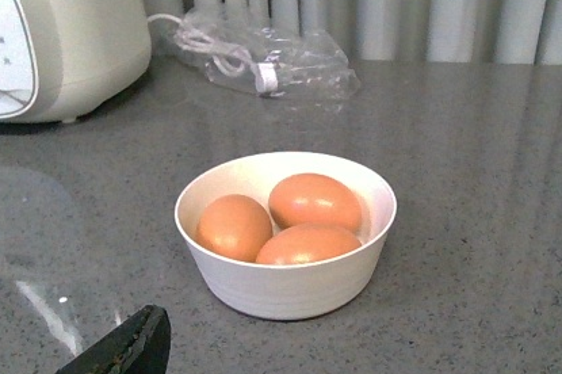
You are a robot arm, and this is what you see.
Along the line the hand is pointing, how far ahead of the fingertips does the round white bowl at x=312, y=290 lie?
12.7 centimeters.
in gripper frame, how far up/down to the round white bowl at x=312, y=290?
9.6 centimeters down.
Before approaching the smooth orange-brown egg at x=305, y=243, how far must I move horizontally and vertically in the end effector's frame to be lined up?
2.3 centimeters left and 8.0 centimeters down.
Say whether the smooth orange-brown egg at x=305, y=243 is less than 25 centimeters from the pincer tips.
Yep.
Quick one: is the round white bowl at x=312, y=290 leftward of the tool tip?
Yep.
